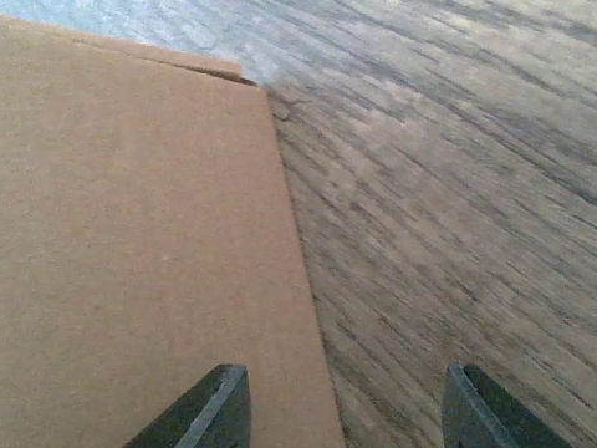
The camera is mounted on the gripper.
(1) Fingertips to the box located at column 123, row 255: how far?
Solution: around 2.0 inches
